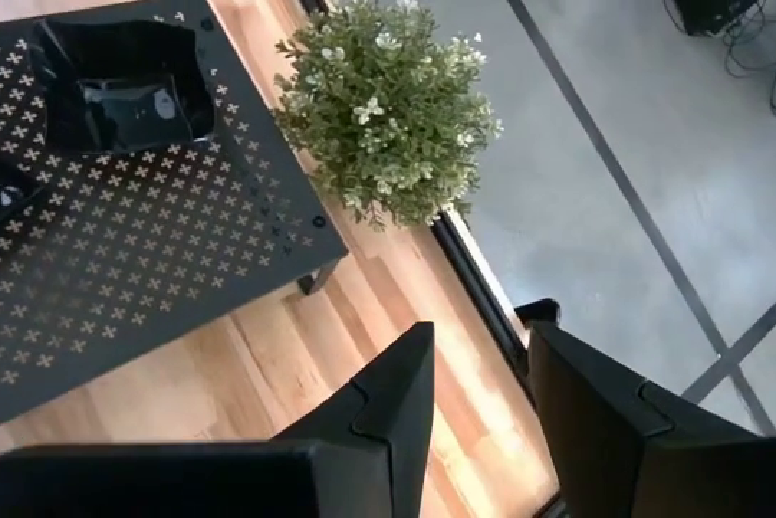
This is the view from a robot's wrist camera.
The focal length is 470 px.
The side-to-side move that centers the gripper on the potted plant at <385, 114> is 2 in left.
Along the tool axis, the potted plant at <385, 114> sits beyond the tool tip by 11 in.
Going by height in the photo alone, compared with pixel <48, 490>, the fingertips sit higher.
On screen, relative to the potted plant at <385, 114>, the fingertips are lower.
